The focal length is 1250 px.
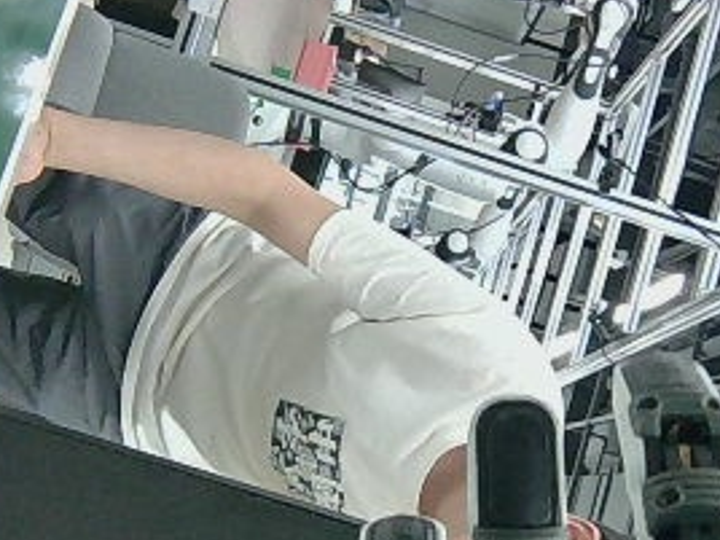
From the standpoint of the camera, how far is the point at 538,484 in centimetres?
23.5

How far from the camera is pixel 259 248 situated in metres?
1.416

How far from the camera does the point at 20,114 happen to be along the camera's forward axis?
223 mm

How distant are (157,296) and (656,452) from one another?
4.056 ft

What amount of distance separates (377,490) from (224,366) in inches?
9.96

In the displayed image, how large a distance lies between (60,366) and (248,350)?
0.766 feet

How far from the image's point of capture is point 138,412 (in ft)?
4.632

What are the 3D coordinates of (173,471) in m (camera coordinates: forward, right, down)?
(0.544, -0.081, 0.088)

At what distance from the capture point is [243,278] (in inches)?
55.43

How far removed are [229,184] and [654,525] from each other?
1076mm

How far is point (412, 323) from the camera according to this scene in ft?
4.153

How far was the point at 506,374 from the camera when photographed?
3.920ft

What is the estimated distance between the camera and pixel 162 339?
1410 millimetres

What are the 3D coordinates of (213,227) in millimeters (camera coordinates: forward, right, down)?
(1419, -163, -47)

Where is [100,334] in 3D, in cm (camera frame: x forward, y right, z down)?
(143.6, -29.3, 7.4)

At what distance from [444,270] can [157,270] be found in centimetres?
34.1

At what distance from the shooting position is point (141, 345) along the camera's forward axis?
1412 millimetres

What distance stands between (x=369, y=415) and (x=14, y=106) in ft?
3.335
